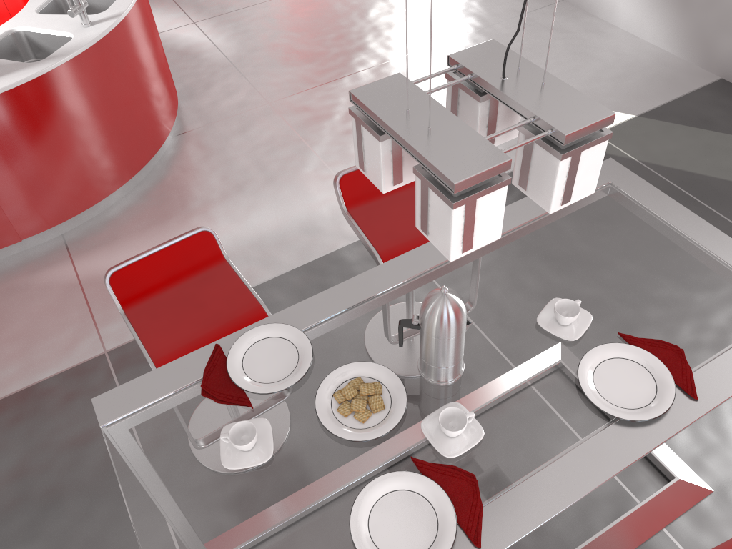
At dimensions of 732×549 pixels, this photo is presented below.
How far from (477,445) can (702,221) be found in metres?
1.00

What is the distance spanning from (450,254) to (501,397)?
2.03 feet

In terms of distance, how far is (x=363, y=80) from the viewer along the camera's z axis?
4426mm

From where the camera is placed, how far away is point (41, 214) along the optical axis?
3.31 metres

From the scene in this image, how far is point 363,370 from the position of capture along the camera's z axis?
5.04 ft

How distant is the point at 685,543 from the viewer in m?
2.18

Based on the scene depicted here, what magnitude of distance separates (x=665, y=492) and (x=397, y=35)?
3.77 m

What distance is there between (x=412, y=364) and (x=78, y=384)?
1.88 metres

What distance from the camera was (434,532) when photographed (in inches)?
49.9

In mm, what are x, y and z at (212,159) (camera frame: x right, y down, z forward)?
(-941, -709, 3892)

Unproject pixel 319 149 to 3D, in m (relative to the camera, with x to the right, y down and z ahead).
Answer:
(-0.28, -0.77, 3.89)

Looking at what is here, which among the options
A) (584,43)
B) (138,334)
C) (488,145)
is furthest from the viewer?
(584,43)

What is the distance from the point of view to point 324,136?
13.1 feet

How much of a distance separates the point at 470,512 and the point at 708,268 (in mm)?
965

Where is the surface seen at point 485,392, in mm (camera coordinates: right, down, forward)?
(279, 277, 1484)

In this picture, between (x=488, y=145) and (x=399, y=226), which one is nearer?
(x=488, y=145)

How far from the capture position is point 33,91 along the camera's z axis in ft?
9.74

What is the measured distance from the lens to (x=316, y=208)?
351 cm

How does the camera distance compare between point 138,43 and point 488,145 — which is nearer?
point 488,145

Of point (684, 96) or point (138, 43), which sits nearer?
point (138, 43)

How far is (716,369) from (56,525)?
2.27 meters

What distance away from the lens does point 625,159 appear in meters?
3.65

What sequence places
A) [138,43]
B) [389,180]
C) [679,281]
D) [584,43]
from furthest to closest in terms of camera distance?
[584,43], [138,43], [679,281], [389,180]
